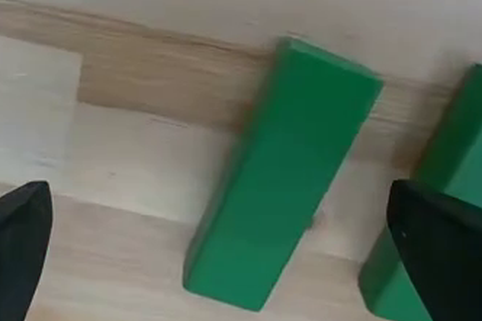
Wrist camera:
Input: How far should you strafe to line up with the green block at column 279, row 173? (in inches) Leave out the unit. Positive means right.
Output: +0.5
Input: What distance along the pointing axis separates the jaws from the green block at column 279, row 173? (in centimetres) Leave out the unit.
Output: 1.4
